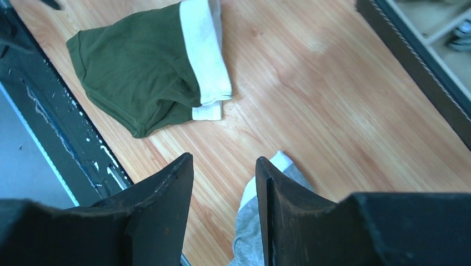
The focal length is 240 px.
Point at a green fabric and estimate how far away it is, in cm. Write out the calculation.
Position in the image: (134, 73)
Opposite edges: (121, 20), (157, 128)
Apparent span = sqrt((157 - 121)^2 + (128 - 20)^2) = 114 px
Physical span: about 14.6 cm
Depth = focal length * physical span / apparent span = 240 * 14.6 / 114 = 30.7 cm
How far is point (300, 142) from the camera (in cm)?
24.7
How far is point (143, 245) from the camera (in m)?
0.067
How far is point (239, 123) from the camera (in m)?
0.271
